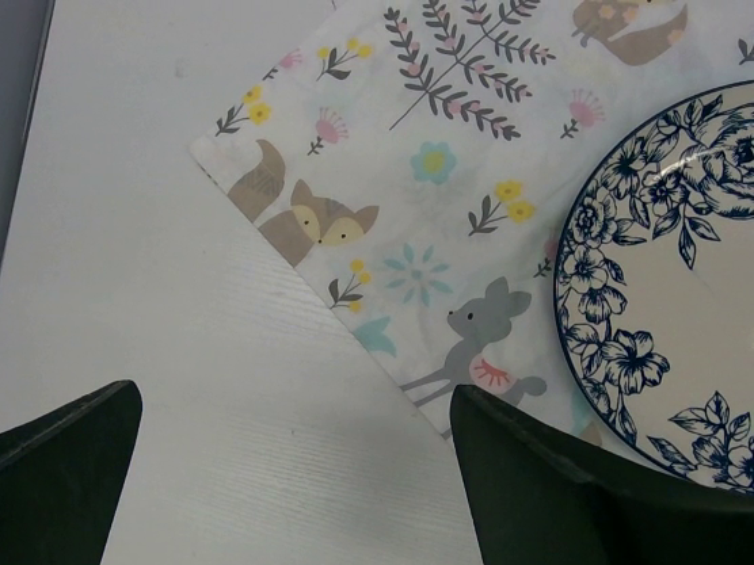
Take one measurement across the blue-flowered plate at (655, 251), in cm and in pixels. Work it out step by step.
True size ≈ 18.1 cm
Edges: (654, 118), (654, 461)
Apparent size = 461 − 118 = 343 px
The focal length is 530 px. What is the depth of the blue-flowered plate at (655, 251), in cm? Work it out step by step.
Depth = focal length × true size / apparent size = 530 × 18.1 / 343 = 28.0 cm
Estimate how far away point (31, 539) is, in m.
0.094
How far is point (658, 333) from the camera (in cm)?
28.9
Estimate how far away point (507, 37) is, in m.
0.309
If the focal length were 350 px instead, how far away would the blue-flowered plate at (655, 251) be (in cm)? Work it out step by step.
Depth = focal length × true size / apparent size = 350 × 18.1 / 343 = 18.5 cm
